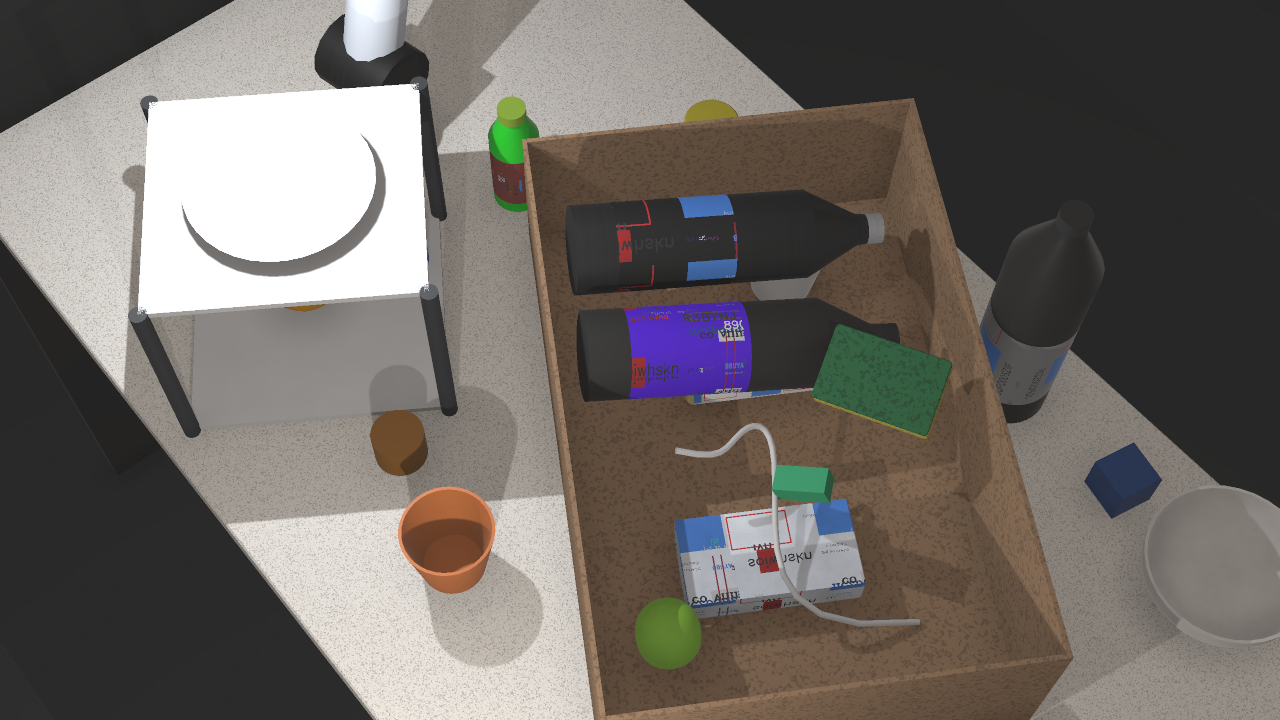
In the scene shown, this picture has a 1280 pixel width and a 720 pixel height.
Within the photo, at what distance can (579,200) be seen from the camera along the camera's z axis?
5.737 ft

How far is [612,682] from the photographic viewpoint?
5.078 feet

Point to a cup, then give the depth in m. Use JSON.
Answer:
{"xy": [448, 538], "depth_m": 1.616}

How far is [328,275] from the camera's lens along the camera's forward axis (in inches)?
59.19

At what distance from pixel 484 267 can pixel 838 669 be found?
57.0 centimetres

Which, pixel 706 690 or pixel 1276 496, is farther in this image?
pixel 1276 496

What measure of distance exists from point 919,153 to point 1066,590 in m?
0.456

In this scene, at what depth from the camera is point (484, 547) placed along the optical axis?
1.592 meters

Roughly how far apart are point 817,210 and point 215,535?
1235mm

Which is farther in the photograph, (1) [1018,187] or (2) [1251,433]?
(1) [1018,187]

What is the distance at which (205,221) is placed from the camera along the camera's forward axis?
4.968ft

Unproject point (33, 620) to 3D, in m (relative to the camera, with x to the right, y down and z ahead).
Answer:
(-0.873, 0.375, 2.388)

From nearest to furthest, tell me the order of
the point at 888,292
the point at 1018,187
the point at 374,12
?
1. the point at 374,12
2. the point at 888,292
3. the point at 1018,187

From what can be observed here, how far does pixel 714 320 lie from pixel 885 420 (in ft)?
0.610

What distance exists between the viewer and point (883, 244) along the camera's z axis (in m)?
1.797

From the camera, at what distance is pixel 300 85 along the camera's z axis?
1.896 meters

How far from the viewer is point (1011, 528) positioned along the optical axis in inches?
59.41

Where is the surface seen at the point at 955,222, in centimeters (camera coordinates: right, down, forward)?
(52.5, -22.9, 275.9)
